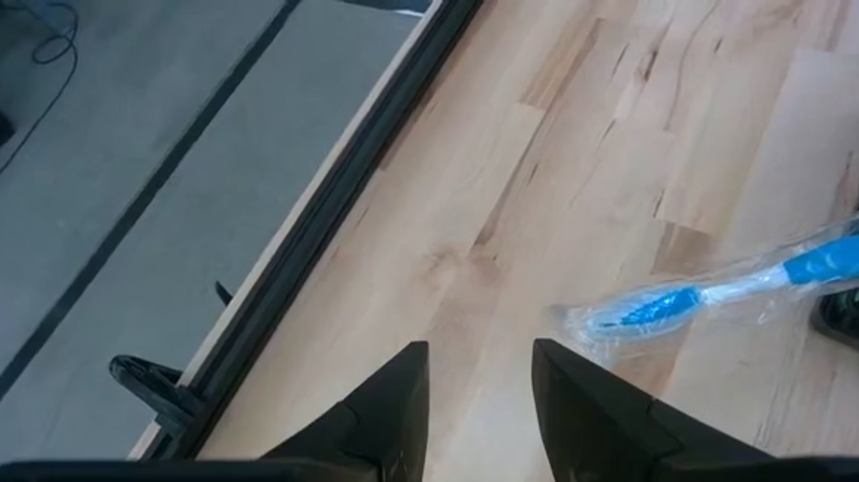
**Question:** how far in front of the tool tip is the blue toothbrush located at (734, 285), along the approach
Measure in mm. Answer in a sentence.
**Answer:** The gripper's remaining advance to be level with the blue toothbrush located at (734, 285) is 31 millimeters.

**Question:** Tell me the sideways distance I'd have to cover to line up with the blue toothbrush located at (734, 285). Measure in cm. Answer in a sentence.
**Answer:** Compared with the fingertips, the blue toothbrush located at (734, 285) sits off to the side by 7 centimeters right.

